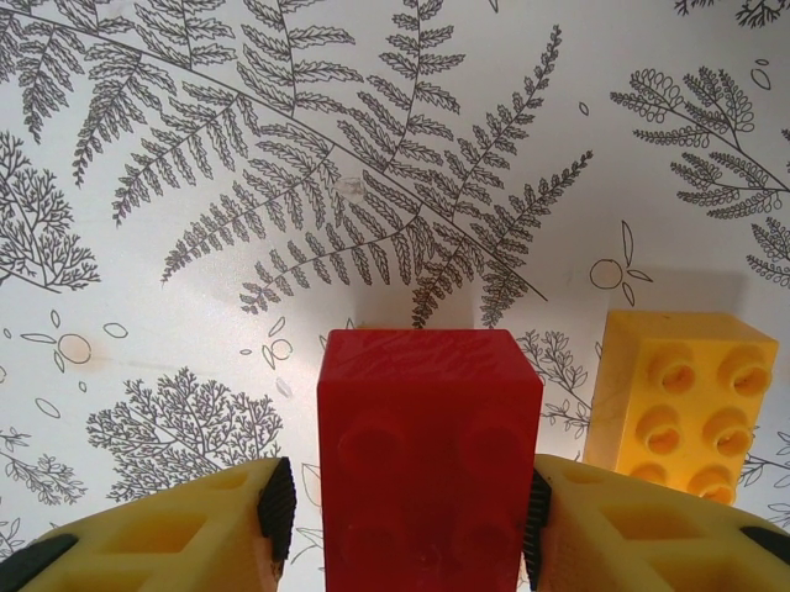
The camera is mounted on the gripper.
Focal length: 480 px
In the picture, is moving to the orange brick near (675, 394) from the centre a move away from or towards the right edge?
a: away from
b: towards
b
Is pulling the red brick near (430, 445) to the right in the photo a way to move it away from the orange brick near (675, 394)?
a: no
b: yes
a
